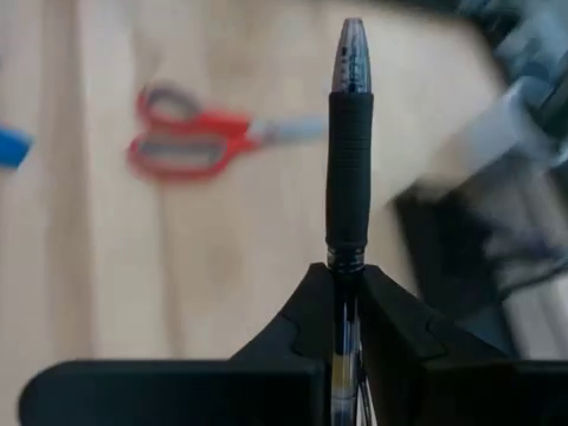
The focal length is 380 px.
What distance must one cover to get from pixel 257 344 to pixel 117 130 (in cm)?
25.8

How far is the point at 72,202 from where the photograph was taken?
246 millimetres

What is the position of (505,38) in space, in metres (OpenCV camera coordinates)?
(0.340, -0.268, 0.562)

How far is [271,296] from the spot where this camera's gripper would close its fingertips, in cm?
16.9

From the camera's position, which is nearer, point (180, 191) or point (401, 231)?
point (180, 191)

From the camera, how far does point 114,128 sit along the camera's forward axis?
0.278 metres

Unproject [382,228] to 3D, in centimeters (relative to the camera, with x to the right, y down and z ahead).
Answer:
(8.9, 1.4, 33.6)

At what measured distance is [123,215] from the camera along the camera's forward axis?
0.255m

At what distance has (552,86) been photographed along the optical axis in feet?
1.271

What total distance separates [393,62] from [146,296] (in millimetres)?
383

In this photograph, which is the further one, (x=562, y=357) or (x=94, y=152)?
(x=562, y=357)

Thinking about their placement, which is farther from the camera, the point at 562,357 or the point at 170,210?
the point at 562,357

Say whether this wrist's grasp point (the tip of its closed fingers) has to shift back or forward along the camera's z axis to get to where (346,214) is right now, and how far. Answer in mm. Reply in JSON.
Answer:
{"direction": "back", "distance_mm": 18}

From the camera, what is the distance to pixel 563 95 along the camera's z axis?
0.344 m

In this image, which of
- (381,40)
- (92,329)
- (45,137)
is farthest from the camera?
(381,40)

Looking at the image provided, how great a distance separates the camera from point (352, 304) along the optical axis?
0.301 ft

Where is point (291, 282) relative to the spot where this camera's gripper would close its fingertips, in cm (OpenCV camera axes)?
(-1.0, 3.2, 17.3)

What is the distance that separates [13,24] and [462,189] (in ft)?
1.374

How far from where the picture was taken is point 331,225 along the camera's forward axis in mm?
93

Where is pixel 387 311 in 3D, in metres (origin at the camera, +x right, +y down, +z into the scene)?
(0.020, 0.019, 0.073)

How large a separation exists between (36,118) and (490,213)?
41.8 centimetres

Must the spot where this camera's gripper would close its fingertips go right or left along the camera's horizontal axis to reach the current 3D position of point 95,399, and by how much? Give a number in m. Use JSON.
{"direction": "left", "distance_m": 0.034}

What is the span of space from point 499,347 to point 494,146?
208 mm

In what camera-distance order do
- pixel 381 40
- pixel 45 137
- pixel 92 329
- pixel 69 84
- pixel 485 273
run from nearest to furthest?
pixel 92 329 < pixel 45 137 < pixel 69 84 < pixel 485 273 < pixel 381 40

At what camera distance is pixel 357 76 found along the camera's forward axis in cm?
8.7

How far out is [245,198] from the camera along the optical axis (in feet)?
0.972

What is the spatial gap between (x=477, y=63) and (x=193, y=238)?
19.52 inches
